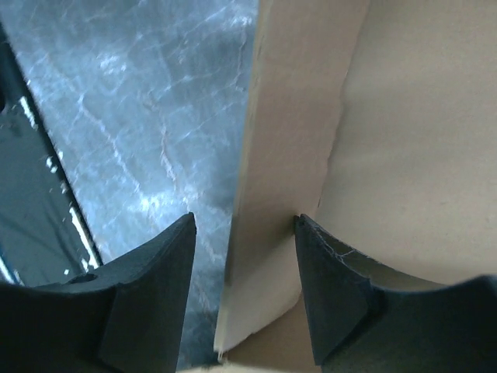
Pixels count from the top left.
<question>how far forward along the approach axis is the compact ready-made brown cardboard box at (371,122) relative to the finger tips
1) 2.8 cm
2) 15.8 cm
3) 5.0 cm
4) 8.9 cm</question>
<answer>3</answer>
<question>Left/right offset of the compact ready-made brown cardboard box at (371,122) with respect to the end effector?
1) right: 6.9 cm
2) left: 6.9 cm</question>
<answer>1</answer>
